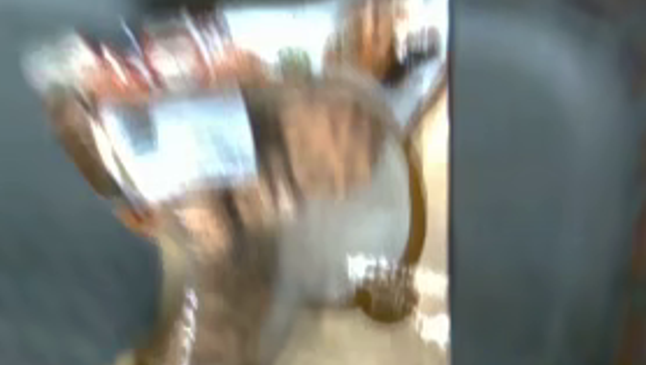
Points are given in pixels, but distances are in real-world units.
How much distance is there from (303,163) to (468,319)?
0.300ft

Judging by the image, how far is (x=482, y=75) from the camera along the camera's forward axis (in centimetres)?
31.5

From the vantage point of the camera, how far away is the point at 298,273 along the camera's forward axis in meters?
0.293

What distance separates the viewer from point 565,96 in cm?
31.9

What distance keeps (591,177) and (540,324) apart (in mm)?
61

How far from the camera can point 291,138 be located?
0.944 feet

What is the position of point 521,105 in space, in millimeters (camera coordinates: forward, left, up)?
(317, -76, 30)

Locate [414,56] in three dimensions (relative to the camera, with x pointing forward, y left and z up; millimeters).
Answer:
(296, -33, 48)

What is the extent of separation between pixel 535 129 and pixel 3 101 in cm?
22.1

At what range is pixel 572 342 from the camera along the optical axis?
0.321 metres

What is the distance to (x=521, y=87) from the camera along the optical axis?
1.040ft

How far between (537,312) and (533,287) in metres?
0.010

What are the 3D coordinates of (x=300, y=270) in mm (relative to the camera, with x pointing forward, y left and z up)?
(294, 9, -34)

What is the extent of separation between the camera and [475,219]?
1.033ft

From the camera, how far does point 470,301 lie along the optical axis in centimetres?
31.4

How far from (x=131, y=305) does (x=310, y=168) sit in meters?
0.098

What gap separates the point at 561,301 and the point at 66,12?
0.776ft

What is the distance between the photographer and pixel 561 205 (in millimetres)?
319
